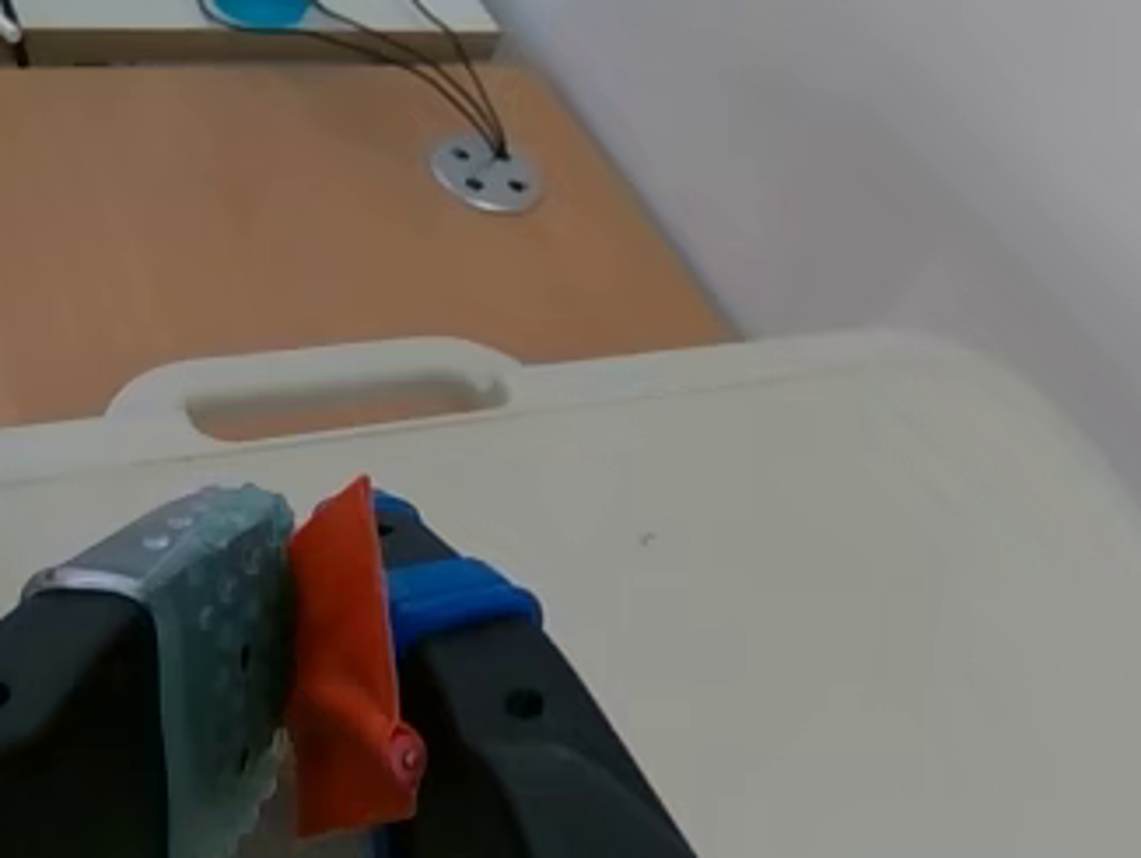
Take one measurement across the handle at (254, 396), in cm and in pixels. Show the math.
True size ≈ 12.8 cm
Edge pixels: (109, 412), (523, 367)
Apparent size = √((523 − 109)² + (412 − 367)²) = 416 px
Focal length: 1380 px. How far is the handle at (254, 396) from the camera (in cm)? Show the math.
Distance = focal length × true size ÷ apparent size = 1380 × 12.8 ÷ 416 = 42.5 cm
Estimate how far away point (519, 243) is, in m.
0.83
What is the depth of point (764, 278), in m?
0.81
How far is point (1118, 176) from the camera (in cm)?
59.8
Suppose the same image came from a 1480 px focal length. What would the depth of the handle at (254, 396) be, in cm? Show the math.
Distance = focal length × true size ÷ apparent size = 1480 × 12.8 ÷ 416 = 45.5 cm
